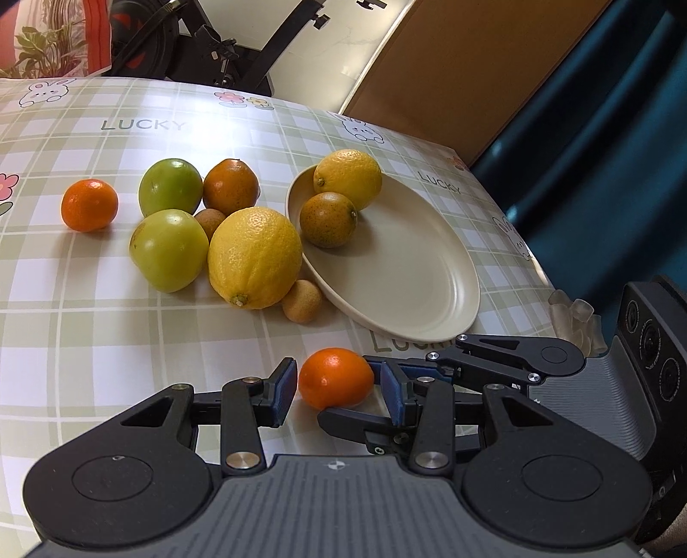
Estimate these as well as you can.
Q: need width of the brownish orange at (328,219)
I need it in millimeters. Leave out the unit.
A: 43
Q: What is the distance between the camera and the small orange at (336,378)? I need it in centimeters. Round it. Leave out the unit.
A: 15
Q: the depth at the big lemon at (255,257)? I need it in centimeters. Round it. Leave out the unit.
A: 16
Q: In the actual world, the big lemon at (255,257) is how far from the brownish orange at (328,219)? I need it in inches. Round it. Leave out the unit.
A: 3
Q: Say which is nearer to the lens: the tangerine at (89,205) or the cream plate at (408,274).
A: tangerine
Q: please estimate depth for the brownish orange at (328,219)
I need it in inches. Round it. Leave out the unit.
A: 9
